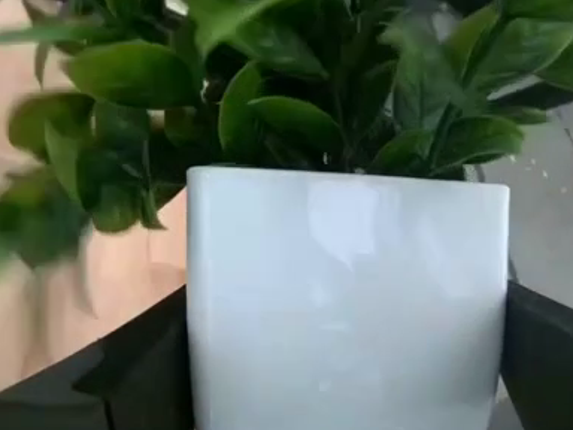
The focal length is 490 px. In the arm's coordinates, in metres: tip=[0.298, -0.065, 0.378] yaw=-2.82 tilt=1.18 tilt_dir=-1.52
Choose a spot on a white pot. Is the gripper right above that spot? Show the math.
White pot: pixel (348, 263)
Going straight down, the gripper lands at: (355, 307)
Error right in the picture ≈ -0.020 m
Error up in the picture ≈ -0.011 m (as if seen from straight overhead; perspective puts the point's pixel above the landing spot)
Picture right, in the arm's axes = (cos(yaw), sin(yaw)) = (cos(-2.82), sin(-2.82)) = (-0.949, -0.316)
Picture up, in the arm's axes = (-sin(yaw), cos(yaw)) = (0.316, -0.949)
Move = error right × picture right + error up × picture up = -0.020 × (-0.949, -0.316) + (-0.011) × (0.316, -0.949) = (0.016, 0.017) m
Target = tip + move = (0.298, -0.065) + (0.016, 0.017) = (0.314, -0.048) m
Length of the move = √(0.016² + 0.017²) = 0.023 m
Lined up (within 0.02 m)? 0.023 ≥ 0.02, so no
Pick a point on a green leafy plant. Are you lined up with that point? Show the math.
Green leafy plant: pixel (169, 73)
Going straight down, the gripper lands at: (355, 307)
Error right in the picture ≈ -0.056 m
Error up in the picture ≈ 0.022 m
Picture right, in the arm's axes = (cos(yaw), sin(yaw)) = (cos(-2.82), sin(-2.82)) = (-0.949, -0.316)
Picture up, in the arm's axes = (-sin(yaw), cos(yaw)) = (0.316, -0.949)
Move = error right × picture right + error up × picture up = -0.056 × (-0.949, -0.316) + 0.022 × (0.316, -0.949) = (0.060, -0.003) m
Target = tip + move = (0.298, -0.065) + (0.060, -0.003) = (0.358, -0.068) m
Length of the move = √(0.060² + (-0.003)²) = 0.060 m
Lined up (within 0.02 m)? 0.060 ≥ 0.02, so no
